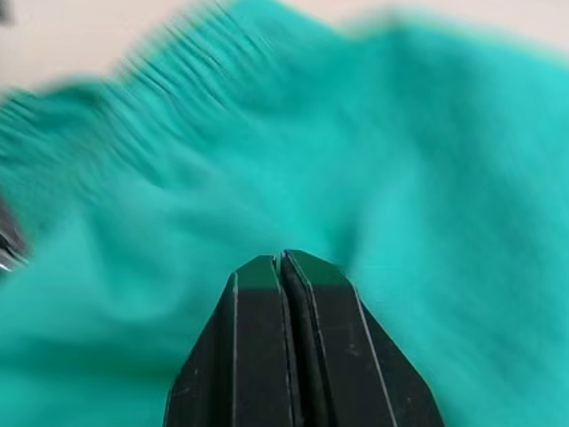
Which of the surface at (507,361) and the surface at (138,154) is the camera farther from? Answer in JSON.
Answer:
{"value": "surface at (138,154)"}
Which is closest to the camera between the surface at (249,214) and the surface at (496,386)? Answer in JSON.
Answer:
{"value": "surface at (496,386)"}
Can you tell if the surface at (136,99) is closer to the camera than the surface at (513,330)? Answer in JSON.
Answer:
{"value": false}
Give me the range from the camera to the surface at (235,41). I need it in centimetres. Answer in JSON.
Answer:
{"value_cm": 14.6}
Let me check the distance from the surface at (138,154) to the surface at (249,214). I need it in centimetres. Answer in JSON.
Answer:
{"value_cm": 3.6}
